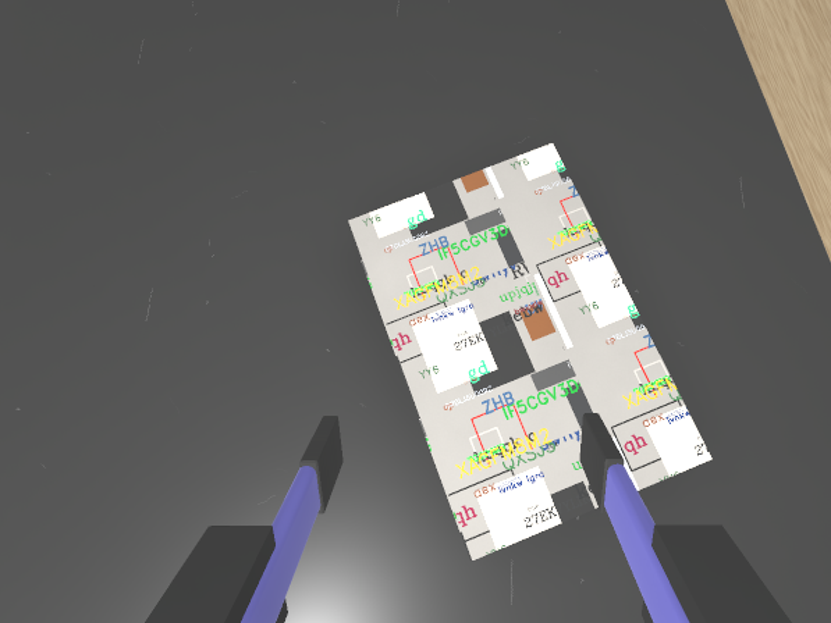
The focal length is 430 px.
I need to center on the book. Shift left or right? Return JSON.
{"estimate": "right"}

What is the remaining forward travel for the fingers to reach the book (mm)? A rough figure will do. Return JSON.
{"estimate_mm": 68}

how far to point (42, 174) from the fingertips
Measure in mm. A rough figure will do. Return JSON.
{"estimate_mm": 321}

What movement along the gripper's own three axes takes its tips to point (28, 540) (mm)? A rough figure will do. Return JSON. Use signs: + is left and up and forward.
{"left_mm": 231, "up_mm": -101, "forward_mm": 44}

